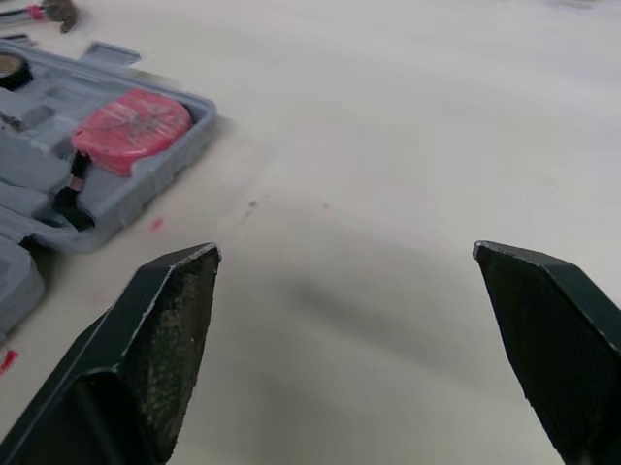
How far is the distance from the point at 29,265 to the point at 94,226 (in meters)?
0.029

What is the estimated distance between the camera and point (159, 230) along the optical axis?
0.614 ft

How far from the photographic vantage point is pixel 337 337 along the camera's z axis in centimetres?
14.4

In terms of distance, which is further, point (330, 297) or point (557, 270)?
point (330, 297)

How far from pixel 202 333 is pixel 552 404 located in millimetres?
72

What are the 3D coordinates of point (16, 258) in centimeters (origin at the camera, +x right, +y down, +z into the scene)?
(-11.8, 1.1, 15.1)

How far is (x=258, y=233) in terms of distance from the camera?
188 mm

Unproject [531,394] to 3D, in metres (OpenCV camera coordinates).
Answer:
(0.045, 0.033, 0.076)

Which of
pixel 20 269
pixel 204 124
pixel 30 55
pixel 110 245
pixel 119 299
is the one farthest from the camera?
pixel 30 55

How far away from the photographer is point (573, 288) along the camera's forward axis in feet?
0.219

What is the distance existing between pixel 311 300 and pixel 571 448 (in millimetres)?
104

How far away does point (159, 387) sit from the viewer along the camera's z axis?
6.3 cm

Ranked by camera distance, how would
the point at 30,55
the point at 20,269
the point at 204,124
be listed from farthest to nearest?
the point at 30,55 > the point at 204,124 > the point at 20,269

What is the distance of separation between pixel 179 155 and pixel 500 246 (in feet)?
0.557

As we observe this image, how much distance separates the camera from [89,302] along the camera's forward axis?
15.7cm

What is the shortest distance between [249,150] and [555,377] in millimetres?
198

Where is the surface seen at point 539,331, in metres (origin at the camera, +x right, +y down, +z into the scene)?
(0.044, 0.019, 0.073)

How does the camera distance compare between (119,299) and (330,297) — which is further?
(330,297)

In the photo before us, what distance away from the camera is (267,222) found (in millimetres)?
193

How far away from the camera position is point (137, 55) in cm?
26.7

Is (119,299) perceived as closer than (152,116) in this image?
Yes

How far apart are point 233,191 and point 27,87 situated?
173mm

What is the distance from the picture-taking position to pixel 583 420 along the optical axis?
0.202 ft
